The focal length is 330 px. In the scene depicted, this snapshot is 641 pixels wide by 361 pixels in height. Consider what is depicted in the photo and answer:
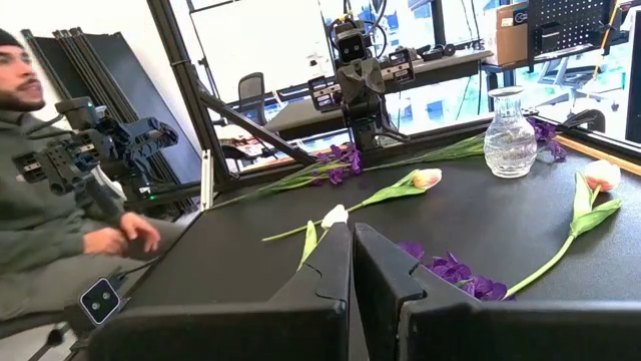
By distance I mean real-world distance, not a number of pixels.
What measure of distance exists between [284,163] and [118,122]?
423 mm

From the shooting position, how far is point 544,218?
40.7cm

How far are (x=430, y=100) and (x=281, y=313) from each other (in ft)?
10.757

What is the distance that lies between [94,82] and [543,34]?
341.9cm

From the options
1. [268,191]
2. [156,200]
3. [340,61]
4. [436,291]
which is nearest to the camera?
[436,291]

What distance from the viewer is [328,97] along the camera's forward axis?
588 millimetres

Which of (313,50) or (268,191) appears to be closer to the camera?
(268,191)

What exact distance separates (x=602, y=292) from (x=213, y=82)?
3.506 m

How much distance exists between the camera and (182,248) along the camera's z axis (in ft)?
1.868

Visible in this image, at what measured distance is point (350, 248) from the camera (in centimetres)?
8.3

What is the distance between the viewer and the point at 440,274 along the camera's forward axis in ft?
1.033

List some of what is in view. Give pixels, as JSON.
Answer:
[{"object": "person", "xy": [50, 201]}]

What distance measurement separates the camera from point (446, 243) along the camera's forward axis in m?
0.405

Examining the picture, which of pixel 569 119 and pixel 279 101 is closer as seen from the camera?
pixel 569 119

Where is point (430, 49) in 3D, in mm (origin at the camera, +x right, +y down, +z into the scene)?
(384, -486, 1195)

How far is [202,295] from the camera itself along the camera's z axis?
0.420 m

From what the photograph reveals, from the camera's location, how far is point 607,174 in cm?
41.4

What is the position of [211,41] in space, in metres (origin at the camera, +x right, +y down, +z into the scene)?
(-1.114, -1.364, 3.156)
